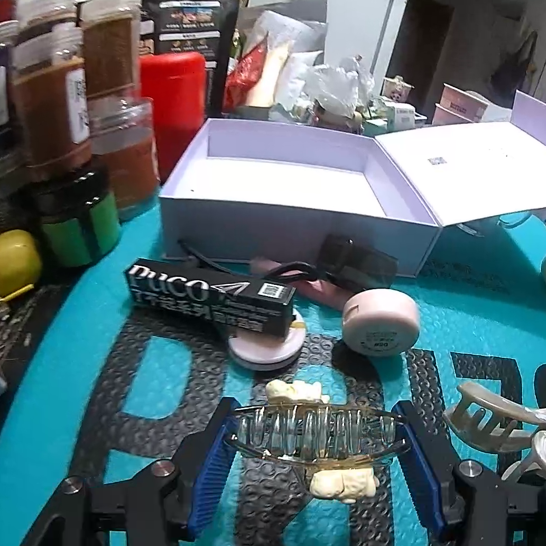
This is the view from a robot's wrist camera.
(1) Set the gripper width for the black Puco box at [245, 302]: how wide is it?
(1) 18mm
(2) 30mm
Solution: 2
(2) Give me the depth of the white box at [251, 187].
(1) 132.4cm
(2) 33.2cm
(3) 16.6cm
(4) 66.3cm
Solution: 2
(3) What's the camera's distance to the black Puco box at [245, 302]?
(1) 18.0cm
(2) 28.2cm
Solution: 1
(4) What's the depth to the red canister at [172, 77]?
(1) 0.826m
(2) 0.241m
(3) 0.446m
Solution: 2
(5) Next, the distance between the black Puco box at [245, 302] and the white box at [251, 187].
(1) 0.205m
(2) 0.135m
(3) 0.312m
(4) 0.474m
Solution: 1
